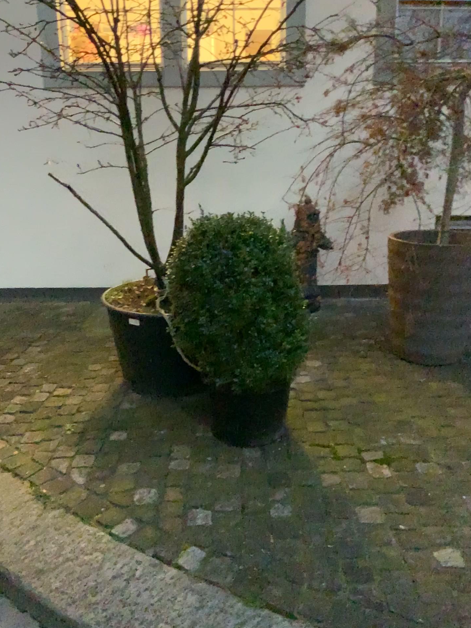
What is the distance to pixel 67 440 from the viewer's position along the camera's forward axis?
7.86ft

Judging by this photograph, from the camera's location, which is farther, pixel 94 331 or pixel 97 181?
pixel 97 181

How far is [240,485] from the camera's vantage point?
2076 mm

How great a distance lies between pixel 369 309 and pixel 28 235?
2.89 metres

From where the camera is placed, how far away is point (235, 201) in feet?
14.1

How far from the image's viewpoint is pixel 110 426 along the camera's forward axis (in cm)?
252

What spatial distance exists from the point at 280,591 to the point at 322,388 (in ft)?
4.67

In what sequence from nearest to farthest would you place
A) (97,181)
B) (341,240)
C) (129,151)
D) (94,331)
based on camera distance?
1. (129,151)
2. (341,240)
3. (94,331)
4. (97,181)

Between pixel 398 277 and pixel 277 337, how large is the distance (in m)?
1.10

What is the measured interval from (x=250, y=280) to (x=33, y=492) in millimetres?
1186

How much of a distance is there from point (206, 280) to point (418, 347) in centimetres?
169

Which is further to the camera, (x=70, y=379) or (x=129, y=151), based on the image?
(x=70, y=379)

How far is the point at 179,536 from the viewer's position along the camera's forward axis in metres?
1.81

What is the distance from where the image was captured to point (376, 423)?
2.53 metres

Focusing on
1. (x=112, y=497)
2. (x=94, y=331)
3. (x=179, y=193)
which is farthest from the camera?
(x=94, y=331)

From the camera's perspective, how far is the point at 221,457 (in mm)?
2245

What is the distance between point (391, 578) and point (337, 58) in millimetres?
2253

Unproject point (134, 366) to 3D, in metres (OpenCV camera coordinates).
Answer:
(-0.53, 0.28, 2.77)

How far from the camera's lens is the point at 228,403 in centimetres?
229

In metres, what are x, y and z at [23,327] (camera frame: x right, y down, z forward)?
(-1.56, 0.10, 3.86)

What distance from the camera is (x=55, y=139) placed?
4181 mm

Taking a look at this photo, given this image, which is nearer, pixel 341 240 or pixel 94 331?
pixel 341 240

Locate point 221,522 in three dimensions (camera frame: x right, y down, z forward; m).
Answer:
(-0.05, 0.74, 1.87)
